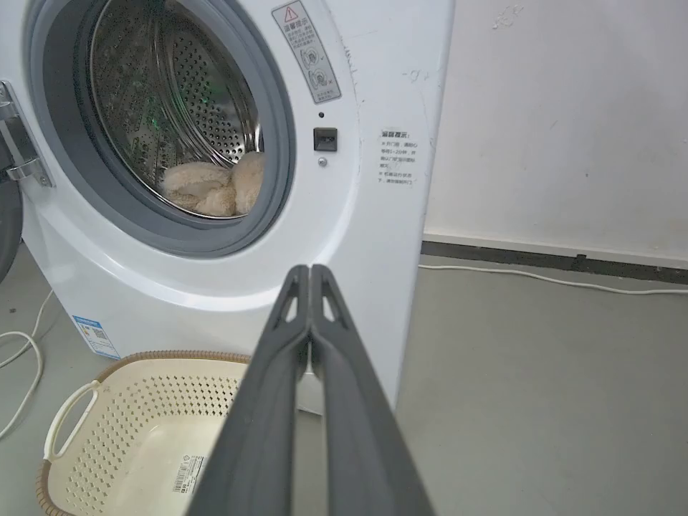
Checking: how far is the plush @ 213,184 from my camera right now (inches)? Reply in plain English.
Its depth is about 22.1 inches.
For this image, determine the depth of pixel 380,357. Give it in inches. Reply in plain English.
19.0 inches.
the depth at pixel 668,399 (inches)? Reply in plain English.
Close to 26.4 inches.
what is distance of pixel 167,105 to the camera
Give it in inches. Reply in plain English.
That's 24.5 inches.
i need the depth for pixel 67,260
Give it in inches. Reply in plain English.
Maybe 21.0 inches.
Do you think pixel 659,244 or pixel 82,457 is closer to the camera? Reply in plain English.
Pixel 82,457 is nearer.
